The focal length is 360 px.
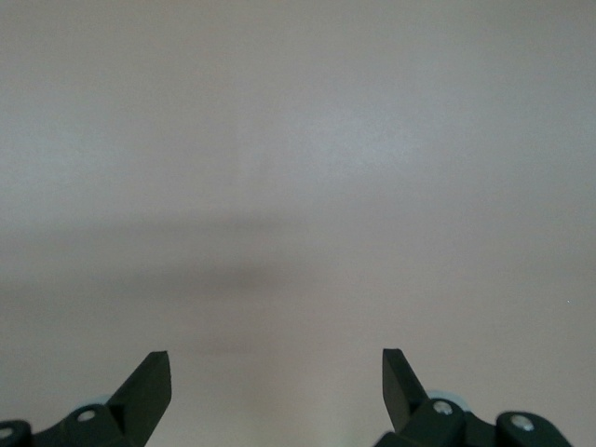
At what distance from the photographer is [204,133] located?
1.895 ft

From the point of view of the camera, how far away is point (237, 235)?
1.986 feet

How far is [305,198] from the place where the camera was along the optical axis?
0.594 m

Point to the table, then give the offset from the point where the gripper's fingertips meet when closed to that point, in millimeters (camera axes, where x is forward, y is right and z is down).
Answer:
[277, 373], offset (483, -31, 209)

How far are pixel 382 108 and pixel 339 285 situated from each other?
0.299 meters

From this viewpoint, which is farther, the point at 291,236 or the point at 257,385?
the point at 257,385

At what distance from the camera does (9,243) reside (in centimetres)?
61.2

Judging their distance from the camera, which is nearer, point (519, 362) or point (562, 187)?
point (562, 187)

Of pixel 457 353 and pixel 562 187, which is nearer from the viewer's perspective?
pixel 562 187

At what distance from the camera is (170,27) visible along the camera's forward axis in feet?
1.807

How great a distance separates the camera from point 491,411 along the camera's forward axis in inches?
25.78

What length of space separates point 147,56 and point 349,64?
31.6 centimetres

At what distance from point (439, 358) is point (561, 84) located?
49.3 cm

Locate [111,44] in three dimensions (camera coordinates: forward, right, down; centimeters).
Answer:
(55.6, -29.5, -28.2)

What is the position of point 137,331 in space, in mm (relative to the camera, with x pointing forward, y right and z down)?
(636, -289, 190)

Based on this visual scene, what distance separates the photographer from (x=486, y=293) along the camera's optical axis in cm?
61.7

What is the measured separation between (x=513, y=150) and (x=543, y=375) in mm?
408

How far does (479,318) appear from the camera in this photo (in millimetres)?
625
